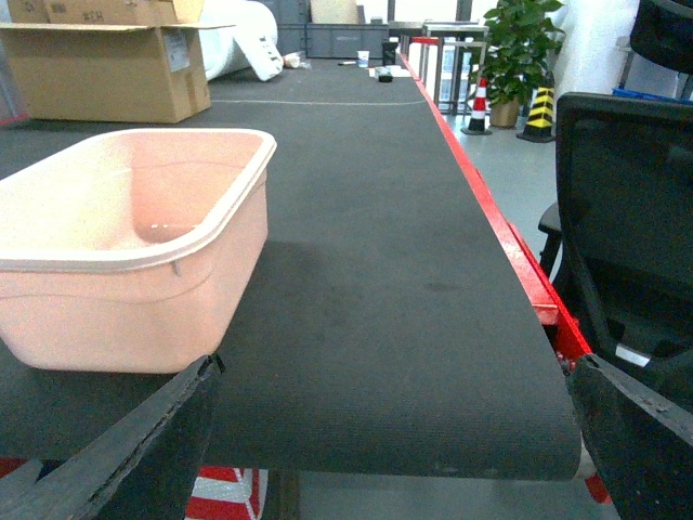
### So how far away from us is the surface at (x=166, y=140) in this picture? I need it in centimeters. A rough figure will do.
About 55 cm

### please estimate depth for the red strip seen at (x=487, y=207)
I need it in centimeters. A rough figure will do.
About 73 cm

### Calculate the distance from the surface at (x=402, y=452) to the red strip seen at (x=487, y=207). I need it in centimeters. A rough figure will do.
About 49 cm

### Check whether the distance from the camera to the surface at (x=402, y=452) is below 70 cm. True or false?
True

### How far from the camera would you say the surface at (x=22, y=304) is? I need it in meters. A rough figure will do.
About 0.33 m

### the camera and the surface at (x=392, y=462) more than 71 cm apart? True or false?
False

